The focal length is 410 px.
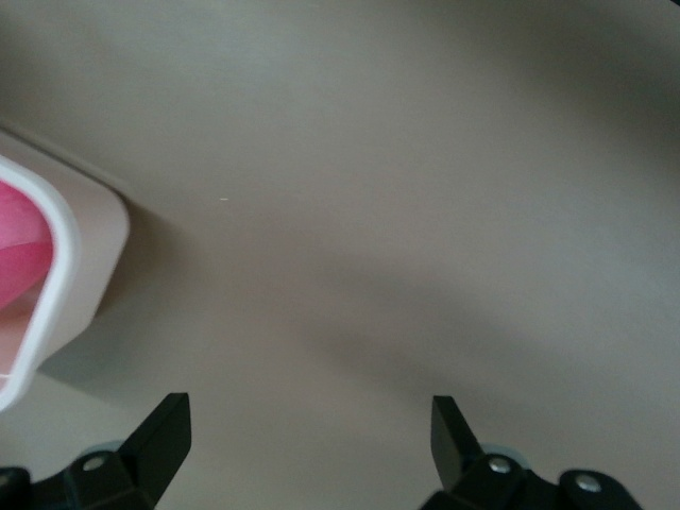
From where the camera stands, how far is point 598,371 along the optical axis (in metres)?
0.487

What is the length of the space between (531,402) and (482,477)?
1.506ft

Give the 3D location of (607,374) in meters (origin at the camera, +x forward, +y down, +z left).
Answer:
(0.488, 0.141, -0.317)

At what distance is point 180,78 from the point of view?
43.0 centimetres

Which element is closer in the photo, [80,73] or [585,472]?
[585,472]

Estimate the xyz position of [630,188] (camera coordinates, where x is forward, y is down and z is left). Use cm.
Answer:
(44.3, -7.4, -31.3)

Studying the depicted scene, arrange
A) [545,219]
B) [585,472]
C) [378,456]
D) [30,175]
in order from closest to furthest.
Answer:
[585,472] < [30,175] < [545,219] < [378,456]

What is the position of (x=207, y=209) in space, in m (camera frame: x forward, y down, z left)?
(0.458, -0.052, 0.151)

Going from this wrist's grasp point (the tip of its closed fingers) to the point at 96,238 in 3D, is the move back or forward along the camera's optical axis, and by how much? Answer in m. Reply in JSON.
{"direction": "forward", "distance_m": 0.201}

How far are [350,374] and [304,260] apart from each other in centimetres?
15.0

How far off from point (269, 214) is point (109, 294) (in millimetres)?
216

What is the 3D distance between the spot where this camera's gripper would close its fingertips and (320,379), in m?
0.347

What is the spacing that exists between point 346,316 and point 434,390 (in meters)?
0.142

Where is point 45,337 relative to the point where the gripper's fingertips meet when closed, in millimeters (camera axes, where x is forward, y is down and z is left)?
(175, 8, 237)

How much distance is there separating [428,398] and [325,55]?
1.337 ft

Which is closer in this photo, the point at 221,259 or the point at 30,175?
the point at 30,175

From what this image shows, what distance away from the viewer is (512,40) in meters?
0.415

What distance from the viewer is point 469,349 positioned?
0.485m

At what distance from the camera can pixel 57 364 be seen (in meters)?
0.504

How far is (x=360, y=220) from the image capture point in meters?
0.456

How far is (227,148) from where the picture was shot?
1.455ft

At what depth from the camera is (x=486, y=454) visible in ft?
0.377

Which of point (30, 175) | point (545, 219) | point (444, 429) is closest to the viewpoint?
point (444, 429)

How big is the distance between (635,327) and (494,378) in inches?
6.79

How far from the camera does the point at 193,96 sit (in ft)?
1.422

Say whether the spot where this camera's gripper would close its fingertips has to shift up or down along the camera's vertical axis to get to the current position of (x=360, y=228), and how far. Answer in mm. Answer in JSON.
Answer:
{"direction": "up", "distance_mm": 91}
